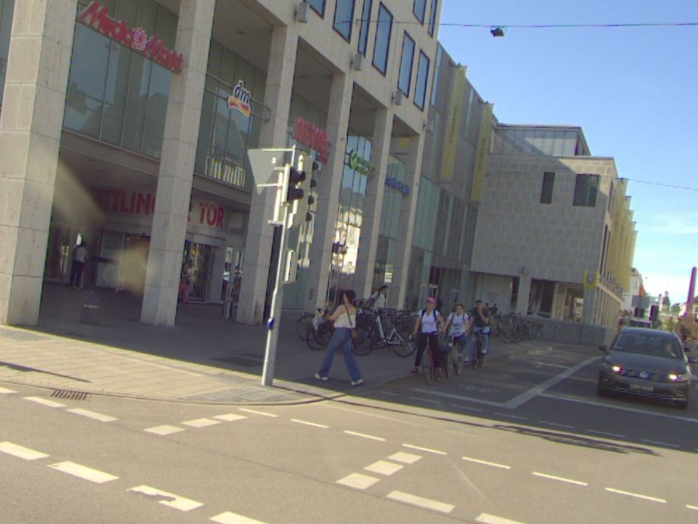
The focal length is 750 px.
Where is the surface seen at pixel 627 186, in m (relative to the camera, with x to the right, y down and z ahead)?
(23.09, -6.13, 68.46)

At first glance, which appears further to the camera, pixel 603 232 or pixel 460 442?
pixel 603 232

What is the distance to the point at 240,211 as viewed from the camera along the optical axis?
33.0 meters

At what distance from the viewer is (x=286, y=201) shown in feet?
37.7

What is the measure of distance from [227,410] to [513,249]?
58.7 metres

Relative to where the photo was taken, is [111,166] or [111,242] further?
[111,242]

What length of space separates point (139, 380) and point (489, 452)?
484cm

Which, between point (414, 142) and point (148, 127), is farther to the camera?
point (414, 142)

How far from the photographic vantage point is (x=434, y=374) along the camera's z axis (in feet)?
52.0

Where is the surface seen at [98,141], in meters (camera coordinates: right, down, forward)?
(-7.06, -3.31, 20.44)

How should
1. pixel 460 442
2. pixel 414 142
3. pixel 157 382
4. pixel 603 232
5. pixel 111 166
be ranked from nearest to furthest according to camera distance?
pixel 460 442 → pixel 157 382 → pixel 111 166 → pixel 414 142 → pixel 603 232

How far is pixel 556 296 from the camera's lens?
68.1 meters

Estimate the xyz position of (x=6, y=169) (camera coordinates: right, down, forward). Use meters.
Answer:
(-6.75, -1.78, 13.95)

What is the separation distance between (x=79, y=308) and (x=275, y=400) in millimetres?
11974

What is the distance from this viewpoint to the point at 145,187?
2742 centimetres

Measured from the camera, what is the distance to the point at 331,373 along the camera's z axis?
1364cm

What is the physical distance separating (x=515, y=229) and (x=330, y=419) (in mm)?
58027

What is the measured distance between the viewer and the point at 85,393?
8.89m

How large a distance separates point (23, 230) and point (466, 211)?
183 feet

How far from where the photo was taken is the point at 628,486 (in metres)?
8.23

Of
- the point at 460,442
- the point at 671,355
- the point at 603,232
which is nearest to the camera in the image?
the point at 460,442

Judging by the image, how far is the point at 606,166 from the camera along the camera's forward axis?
63.9 m

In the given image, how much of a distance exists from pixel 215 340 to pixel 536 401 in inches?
289
